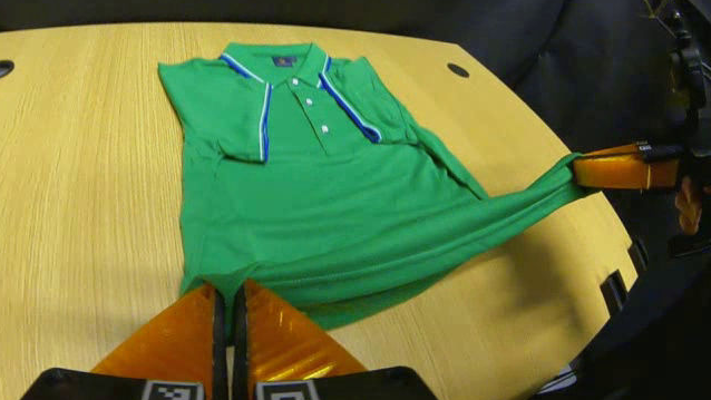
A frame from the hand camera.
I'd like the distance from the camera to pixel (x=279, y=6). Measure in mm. 537 mm
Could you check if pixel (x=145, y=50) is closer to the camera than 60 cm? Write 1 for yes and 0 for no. 1
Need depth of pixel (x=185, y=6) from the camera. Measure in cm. 45.5 cm
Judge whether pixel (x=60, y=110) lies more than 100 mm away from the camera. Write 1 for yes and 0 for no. 1
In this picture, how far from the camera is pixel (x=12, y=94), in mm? 247 mm
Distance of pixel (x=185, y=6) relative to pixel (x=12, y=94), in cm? 33.8 cm
